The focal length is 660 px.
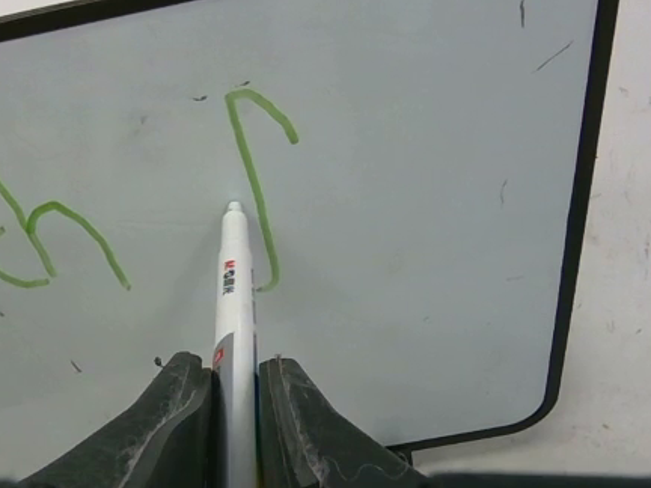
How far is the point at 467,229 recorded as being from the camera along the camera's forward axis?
219 millimetres

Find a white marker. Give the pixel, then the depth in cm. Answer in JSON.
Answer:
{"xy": [231, 305], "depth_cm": 16.6}

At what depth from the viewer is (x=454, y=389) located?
261mm

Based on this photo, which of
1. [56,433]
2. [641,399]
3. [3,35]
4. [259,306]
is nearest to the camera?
[3,35]

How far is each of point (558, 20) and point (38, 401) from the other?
0.718 ft

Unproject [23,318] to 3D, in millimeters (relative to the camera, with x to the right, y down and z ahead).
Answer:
(-106, 26, 217)

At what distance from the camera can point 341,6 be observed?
0.176 metres

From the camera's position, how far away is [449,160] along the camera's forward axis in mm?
204

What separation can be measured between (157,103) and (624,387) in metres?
0.261

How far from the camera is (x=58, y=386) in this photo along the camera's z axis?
0.239 metres

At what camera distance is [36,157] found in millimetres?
186

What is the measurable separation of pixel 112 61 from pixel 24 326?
0.338 ft

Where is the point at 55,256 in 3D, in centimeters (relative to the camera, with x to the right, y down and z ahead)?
(-8.9, 0.4, 20.5)

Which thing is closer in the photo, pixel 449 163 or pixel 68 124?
pixel 68 124

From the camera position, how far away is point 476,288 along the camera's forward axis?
0.767 feet

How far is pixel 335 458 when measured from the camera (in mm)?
83

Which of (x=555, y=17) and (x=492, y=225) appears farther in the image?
(x=492, y=225)

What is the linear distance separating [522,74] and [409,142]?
3.5cm
